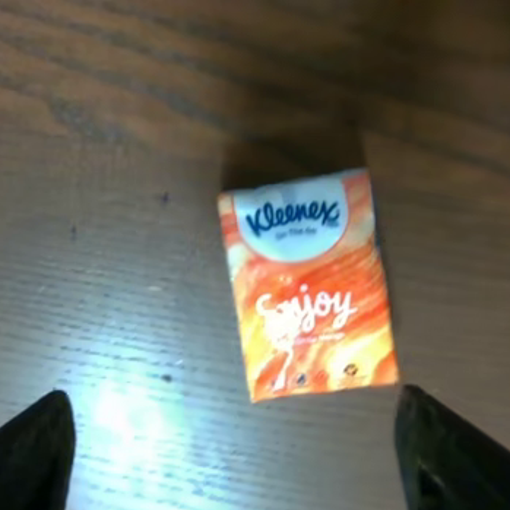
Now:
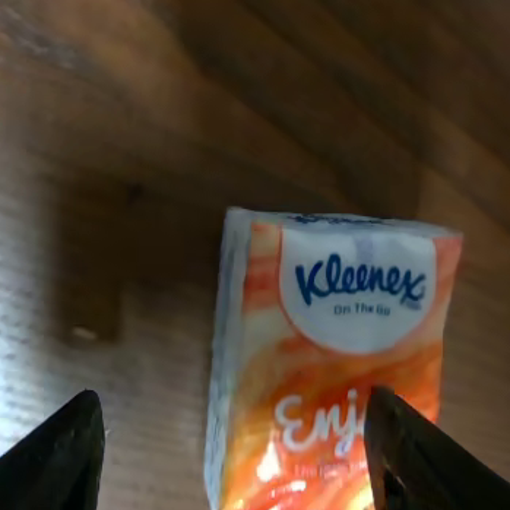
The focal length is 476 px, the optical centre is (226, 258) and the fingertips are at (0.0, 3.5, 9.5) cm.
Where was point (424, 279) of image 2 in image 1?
[337, 205]
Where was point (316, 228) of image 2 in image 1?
[258, 190]
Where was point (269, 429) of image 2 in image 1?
[256, 320]
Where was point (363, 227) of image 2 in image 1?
[292, 182]
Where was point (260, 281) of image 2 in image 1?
[227, 229]
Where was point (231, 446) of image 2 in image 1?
[238, 337]
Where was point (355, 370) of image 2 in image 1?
[301, 272]
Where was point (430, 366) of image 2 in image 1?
[362, 262]
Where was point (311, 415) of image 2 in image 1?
[280, 306]
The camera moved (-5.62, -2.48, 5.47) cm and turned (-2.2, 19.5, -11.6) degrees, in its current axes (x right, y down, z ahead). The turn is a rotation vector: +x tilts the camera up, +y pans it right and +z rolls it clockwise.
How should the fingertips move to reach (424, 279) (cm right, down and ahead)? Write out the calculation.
In image 1: (337, 205)
Lens distortion: small
Without the rotation = (337, 205) rotated by (2.2, -19.5, 11.6) degrees = (184, 195)
Disparity in x = 184 - 424 = -240 px
Pixels from centre = 184 - 226 = -42 px
Depth = (focal length * move right - pixels from centre * move ahead) / disparity = (476 * (-5.62) - (-42) * 5.47) / (-240) = (-2675.12 - (-229.74)) / (-240) = -2445.38 / (-240) = 10.2 cm
Right of the camera = (x - centre x) * depth / focal length = (424 - 226) * 10.2 / 476 = 4.2 cm
Down from the camera = (y - centre y) * depth / focal length = (279 - 258) * 10.2 / 476 = 0.4 cm
From the fingertips = (right, down, depth) - fingertips = (4.2, 0.4, 10.2) - (0.0, 3.5, 9.5) = (4.2, -3.1, 0.7) cm
Between the fingers? no
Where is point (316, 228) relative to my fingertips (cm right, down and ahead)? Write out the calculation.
In image 1: (258, 190)
Lens distortion: small
Without the rotation = (258, 190) rotated by (2.2, -19.5, 11.6) degrees = (109, 160)
Disparity in x = 109 - 316 = -207 px
Pixels from centre = 109 - 226 = -117 px
Depth = (focal length * move right - pixels from centre * move ahead) / disparity = (476 * (-5.62) - (-117) * 5.47) / (-207) = (-2675.12 - (-639.99)) / (-207) = -2035.13 / (-207) = 9.8 cm
Right of the camera = (x - centre x) * depth / focal length = (316 - 226) * 9.8 / 476 = 1.9 cm
Down from the camera = (y - centre y) * depth / focal length = (228 - 258) * 9.8 / 476 = -0.6 cm
From the fingertips = (right, down, depth) - fingertips = (1.9, -0.6, 9.8) - (0.0, 3.5, 9.5) = (1.9, -4.1, 0.3) cm
Between the fingers? no
